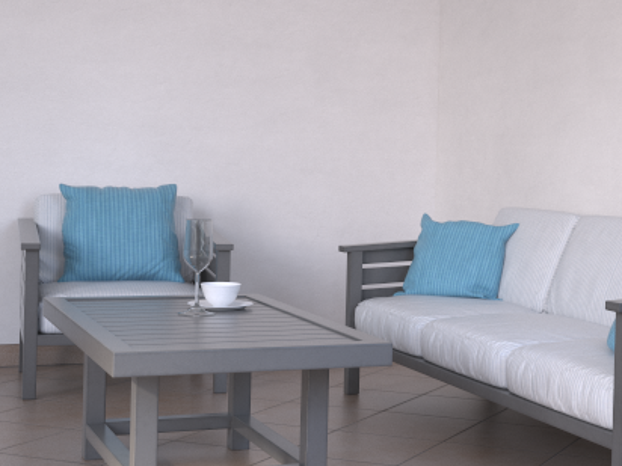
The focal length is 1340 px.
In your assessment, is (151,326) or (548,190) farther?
(548,190)

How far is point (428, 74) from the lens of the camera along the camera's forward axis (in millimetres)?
6554

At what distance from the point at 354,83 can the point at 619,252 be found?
2.27m

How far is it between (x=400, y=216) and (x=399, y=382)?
3.63 feet

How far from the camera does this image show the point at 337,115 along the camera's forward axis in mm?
6423

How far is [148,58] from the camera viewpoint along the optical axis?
613 centimetres

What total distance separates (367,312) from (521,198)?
3.21 feet

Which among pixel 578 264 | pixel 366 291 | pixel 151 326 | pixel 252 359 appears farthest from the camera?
pixel 366 291

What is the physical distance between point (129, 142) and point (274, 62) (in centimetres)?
77

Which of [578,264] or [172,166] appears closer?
[578,264]

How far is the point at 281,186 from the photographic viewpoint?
6.36 m

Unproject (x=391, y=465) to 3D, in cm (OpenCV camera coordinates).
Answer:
(25, 72, 418)

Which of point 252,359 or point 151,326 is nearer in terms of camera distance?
point 252,359

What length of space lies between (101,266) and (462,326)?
70.2 inches

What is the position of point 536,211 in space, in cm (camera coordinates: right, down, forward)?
(88, -8, 518)

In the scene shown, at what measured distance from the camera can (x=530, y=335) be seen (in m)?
4.21

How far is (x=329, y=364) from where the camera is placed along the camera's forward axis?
3422 mm

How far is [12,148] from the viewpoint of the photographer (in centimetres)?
598

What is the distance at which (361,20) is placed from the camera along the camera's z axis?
6.43 m

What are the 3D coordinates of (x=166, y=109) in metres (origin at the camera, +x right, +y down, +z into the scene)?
(-0.65, -0.56, 6.17)

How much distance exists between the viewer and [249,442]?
177 inches

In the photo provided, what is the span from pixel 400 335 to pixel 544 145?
3.88 ft

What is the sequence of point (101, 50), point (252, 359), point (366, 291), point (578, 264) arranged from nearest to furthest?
point (252, 359), point (578, 264), point (366, 291), point (101, 50)
